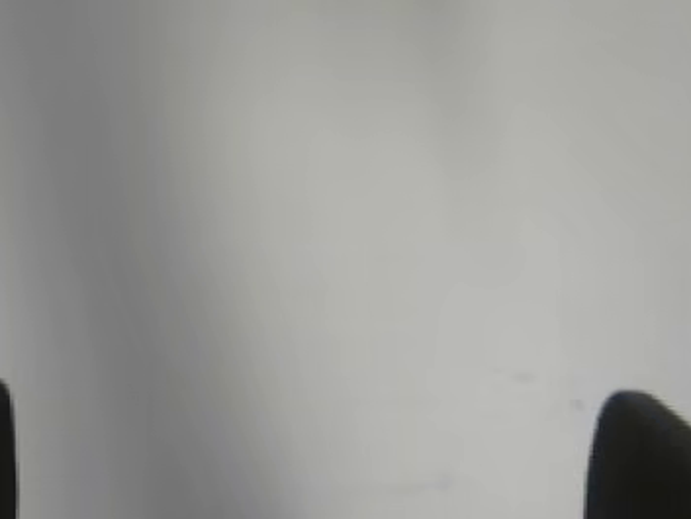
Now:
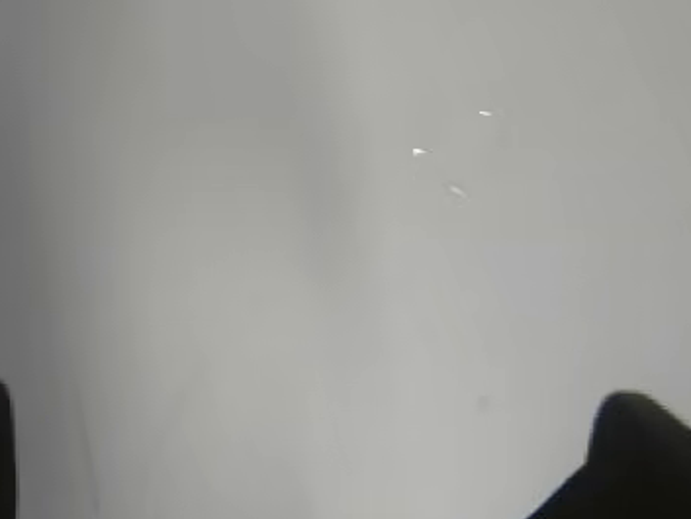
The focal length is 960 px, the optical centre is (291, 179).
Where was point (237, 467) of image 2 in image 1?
out of view
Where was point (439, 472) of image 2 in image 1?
out of view
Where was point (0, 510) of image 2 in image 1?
on the gripper
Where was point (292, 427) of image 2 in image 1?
out of view
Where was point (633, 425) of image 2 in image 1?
on the gripper
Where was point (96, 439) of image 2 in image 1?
out of view
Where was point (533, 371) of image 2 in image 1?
out of view
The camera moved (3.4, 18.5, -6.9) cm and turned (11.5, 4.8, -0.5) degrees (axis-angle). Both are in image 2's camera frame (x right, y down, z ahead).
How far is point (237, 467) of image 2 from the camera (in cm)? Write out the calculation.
Same point in image 1: out of view, so can't triangulate
Depth by eye ≈ 34.6 cm
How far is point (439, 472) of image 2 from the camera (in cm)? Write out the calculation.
Same point in image 1: out of view, so can't triangulate
Depth by eye ≈ 34.6 cm
